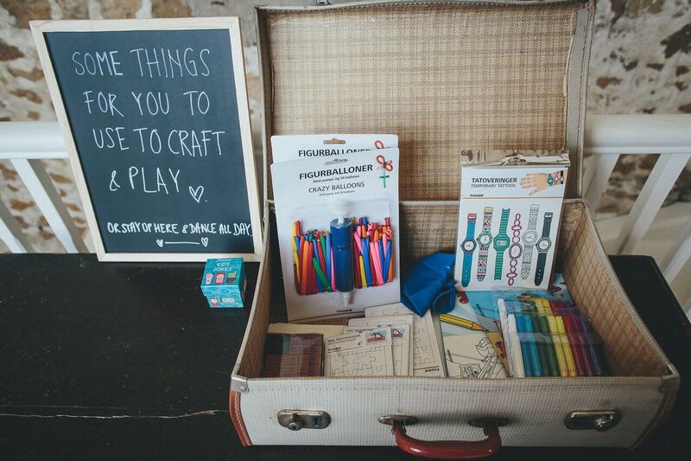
Operator: What's the length of the vector from the small box of cards at (224, 282) to the metal suitcase latch at (592, 419)? (Unit: m) No need to be exact.
Robot: 0.49
Operator: Which is nearer to the camera, would you say: the small box of cards or the metal suitcase latch at (592, 419)?
Robot: metal suitcase latch
Operator: What's the z-distance of the blue balloon from the camera? (Unit: m) No need to be exact.
Robot: 0.78
Operator: What is the distance between the camera and the spot at (238, 395)? (Unit: m) No need to be exact.
Robot: 0.57
Operator: the wooden sign frame further than 1 m from cam
Robot: no
Operator: What's the range from the camera to the chalkboard sign? (Unit: m) No need to be exact.
Robot: 0.78
